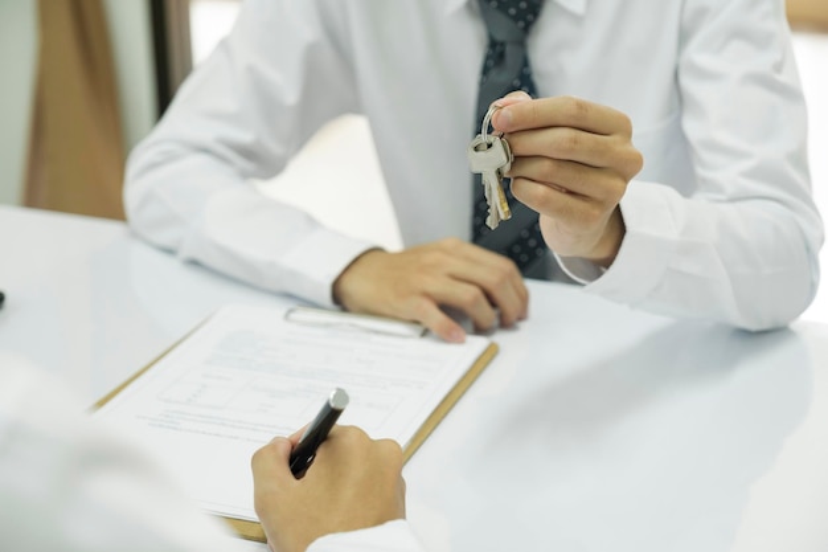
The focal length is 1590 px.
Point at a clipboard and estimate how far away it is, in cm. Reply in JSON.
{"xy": [340, 330], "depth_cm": 109.0}
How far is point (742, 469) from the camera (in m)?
0.946
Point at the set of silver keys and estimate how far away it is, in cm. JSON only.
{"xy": [491, 170], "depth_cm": 91.0}
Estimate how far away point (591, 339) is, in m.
1.094
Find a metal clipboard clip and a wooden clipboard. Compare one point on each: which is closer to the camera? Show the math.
Metal clipboard clip: at (353, 322), depth ≈ 110.1 cm
Wooden clipboard: at (410, 448), depth ≈ 94.8 cm
Depths: 94.8 < 110.1
Closer: wooden clipboard
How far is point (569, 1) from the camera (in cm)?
121.3
